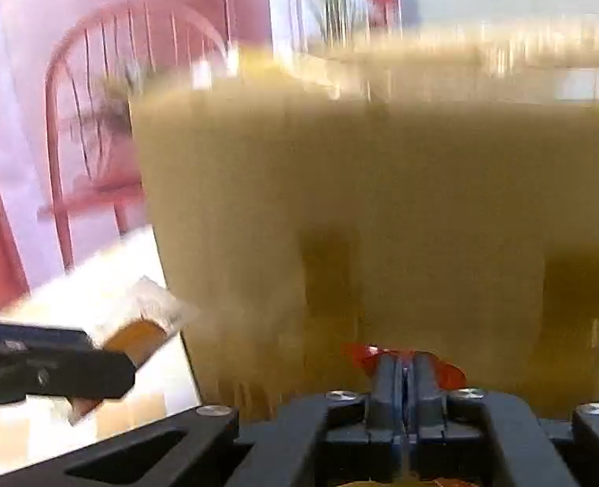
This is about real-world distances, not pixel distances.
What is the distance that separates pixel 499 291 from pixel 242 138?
5.14 inches

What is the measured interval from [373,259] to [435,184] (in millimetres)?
46

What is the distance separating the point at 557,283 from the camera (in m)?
0.22

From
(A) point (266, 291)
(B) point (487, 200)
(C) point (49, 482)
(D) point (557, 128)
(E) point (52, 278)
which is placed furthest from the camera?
(E) point (52, 278)

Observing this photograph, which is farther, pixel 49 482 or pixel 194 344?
pixel 194 344

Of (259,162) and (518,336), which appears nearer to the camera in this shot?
(518,336)

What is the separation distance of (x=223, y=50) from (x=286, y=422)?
1185 millimetres

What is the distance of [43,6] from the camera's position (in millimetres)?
951

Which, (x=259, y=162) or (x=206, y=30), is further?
(x=206, y=30)

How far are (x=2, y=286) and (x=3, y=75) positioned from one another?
38.8cm

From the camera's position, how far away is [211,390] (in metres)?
0.35

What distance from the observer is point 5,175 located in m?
0.99

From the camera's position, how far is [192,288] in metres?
0.32

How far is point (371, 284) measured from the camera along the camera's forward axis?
0.26m

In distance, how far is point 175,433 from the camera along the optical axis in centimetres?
8.7

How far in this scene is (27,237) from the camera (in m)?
1.04

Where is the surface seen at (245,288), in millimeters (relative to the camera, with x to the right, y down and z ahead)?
(-28, 22, 299)

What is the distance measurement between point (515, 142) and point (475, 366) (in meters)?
0.10

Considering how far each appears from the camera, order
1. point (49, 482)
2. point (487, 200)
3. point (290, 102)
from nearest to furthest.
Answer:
1. point (49, 482)
2. point (487, 200)
3. point (290, 102)

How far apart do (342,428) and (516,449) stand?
34mm

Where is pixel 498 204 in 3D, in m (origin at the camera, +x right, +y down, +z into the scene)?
(0.077, -0.015, 0.217)

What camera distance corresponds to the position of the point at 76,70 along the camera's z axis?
102.4 cm

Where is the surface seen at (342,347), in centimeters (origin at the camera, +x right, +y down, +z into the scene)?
(1.9, 4.9, 27.6)
